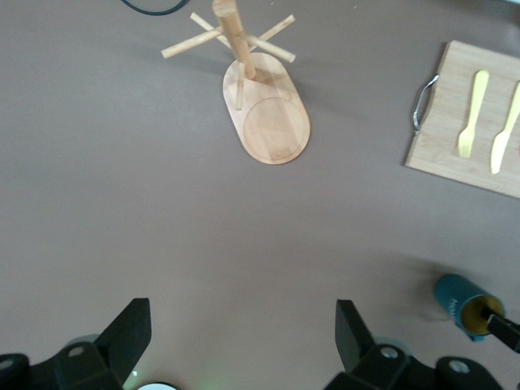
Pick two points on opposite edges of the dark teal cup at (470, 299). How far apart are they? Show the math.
Physical size ~ 7.6 cm
Endpoints: (452, 319), (481, 288)
Size in pixels = sqrt((481 - 452)**2 + (319 - 288)**2) = 42 px
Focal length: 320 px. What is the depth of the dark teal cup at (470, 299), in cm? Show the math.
Depth = focal length * physical size / size in pixels = 320 * 7.6 / 42 = 57.9 cm
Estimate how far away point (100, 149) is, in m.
0.64
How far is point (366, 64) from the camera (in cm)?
59.6
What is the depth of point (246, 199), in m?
0.64
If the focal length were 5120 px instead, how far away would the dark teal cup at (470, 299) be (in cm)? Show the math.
Depth = focal length * physical size / size in pixels = 5120 * 7.6 / 42 = 926.5 cm
